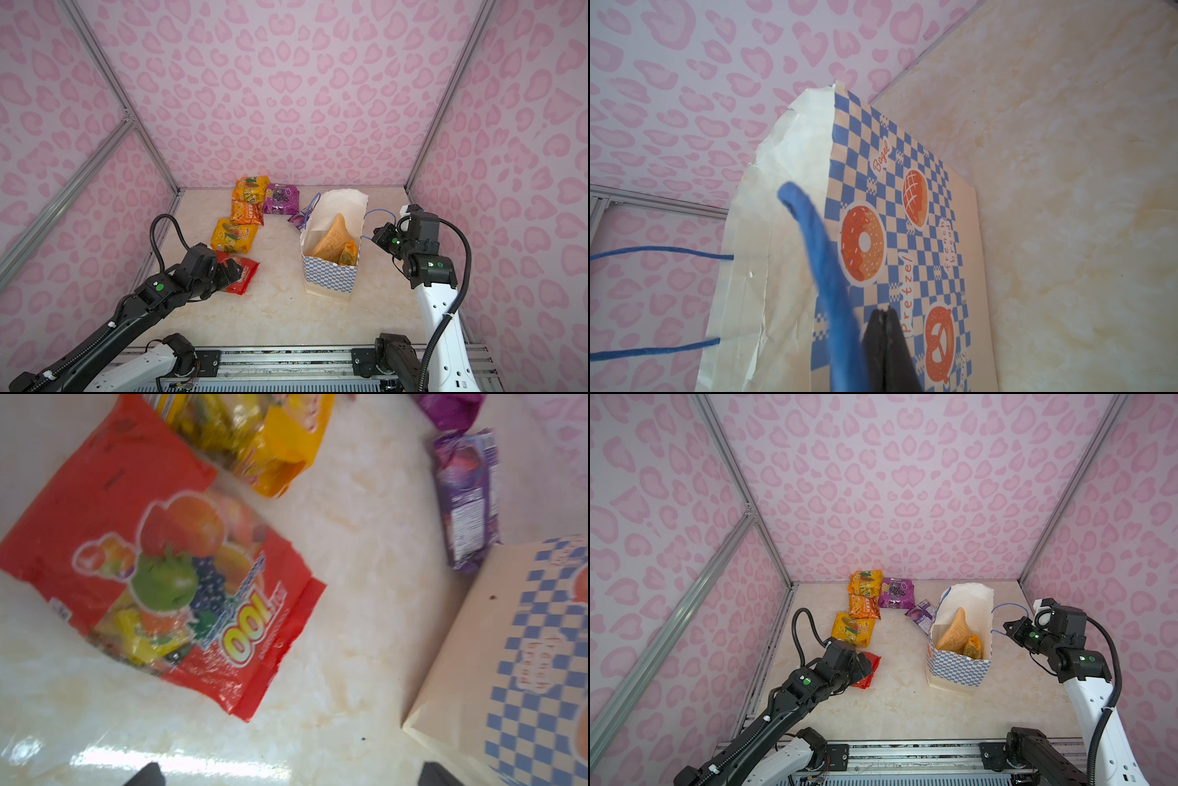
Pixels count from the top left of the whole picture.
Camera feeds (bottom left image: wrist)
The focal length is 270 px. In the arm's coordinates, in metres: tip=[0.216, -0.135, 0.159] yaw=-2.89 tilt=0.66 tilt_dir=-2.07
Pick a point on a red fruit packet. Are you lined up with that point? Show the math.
Red fruit packet: pixel (147, 557)
Spot straight below the gripper: (214, 702)
Gap right in the image ≈ -0.042 m
Gap up in the image ≈ 0.086 m
Image right, in the arm's axes = (cos(yaw), sin(yaw)) = (cos(-2.89), sin(-2.89)) = (-0.969, -0.249)
Image up, in the arm's axes = (-sin(yaw), cos(yaw)) = (0.249, -0.969)
Move = gap right · image right + gap up · image up = -0.042 · (-0.969, -0.249) + 0.086 · (0.249, -0.969) = (0.062, -0.073) m
New position = tip + move = (0.216, -0.135) + (0.062, -0.073) = (0.278, -0.208) m
Length of the move = √(0.062² + (-0.073)²) = 0.096 m
Lined up (within 0.02 m)? 0.096 ≥ 0.02, so no
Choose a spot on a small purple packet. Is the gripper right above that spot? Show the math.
Small purple packet: pixel (465, 503)
Spot straight below the gripper: (214, 702)
Gap right in the image ≈ 0.312 m
Gap up in the image ≈ 0.191 m
Image right, in the arm's axes = (cos(yaw), sin(yaw)) = (cos(-2.89), sin(-2.89)) = (-0.969, -0.249)
Image up, in the arm's axes = (-sin(yaw), cos(yaw)) = (0.249, -0.969)
Move = gap right · image right + gap up · image up = 0.312 · (-0.969, -0.249) + 0.191 · (0.249, -0.969) = (-0.255, -0.263) m
New position = tip + move = (0.216, -0.135) + (-0.255, -0.263) = (-0.039, -0.398) m
Length of the move = √((-0.255)² + (-0.263)²) = 0.366 m
Lined up (within 0.02 m)? 0.366 ≥ 0.02, so no
